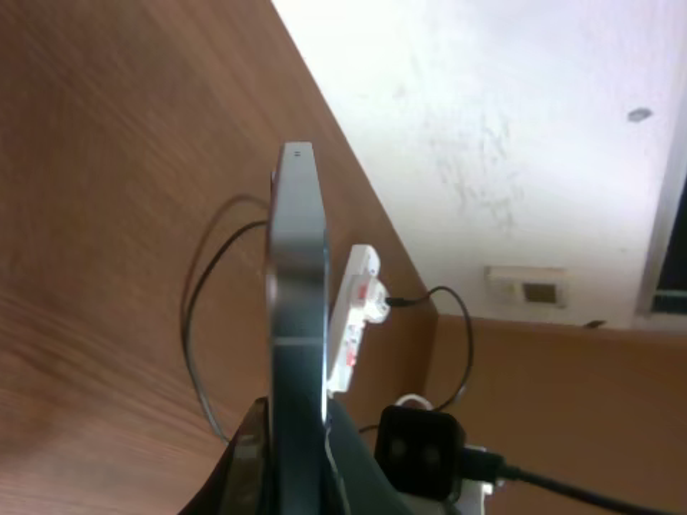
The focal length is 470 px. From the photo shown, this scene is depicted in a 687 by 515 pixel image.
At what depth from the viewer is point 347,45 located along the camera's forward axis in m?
0.509

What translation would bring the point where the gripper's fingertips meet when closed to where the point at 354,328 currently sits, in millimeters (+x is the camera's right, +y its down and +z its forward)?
(23, 61, 534)

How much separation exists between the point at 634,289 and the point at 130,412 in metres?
0.771

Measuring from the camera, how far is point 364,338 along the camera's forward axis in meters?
0.720

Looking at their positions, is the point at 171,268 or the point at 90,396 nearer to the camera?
the point at 90,396

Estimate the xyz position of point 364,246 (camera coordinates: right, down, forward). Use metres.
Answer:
(0.028, -0.015, 0.665)

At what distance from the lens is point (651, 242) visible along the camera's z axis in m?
0.687

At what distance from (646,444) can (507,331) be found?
292 mm

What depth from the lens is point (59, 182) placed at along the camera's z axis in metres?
0.286

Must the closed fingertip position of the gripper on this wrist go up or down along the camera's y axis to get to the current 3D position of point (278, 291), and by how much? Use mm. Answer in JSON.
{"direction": "up", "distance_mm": 29}

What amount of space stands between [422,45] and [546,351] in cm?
67.7

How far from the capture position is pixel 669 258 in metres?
0.738

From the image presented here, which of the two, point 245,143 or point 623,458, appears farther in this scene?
point 623,458

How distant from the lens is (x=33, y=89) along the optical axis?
269mm

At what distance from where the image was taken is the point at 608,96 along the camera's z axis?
19.57 inches

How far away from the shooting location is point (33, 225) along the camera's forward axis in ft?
0.892

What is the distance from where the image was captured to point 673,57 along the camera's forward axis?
1.470 feet

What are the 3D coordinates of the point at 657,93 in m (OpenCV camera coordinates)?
(0.307, -0.161, 0.483)

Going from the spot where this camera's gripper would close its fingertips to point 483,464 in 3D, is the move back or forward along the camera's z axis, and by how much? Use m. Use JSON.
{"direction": "forward", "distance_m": 0.149}

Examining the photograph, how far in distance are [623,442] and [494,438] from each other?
202 millimetres

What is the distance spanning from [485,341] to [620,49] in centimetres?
66.0

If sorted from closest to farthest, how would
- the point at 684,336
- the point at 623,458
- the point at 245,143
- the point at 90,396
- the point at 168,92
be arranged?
1. the point at 90,396
2. the point at 168,92
3. the point at 245,143
4. the point at 623,458
5. the point at 684,336

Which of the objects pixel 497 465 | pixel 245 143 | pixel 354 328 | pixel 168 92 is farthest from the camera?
pixel 354 328

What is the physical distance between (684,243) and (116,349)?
0.755 metres

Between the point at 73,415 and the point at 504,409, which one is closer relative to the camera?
the point at 73,415

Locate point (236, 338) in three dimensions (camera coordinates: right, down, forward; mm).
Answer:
(-106, 80, 452)

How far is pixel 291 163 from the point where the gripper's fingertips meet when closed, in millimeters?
53
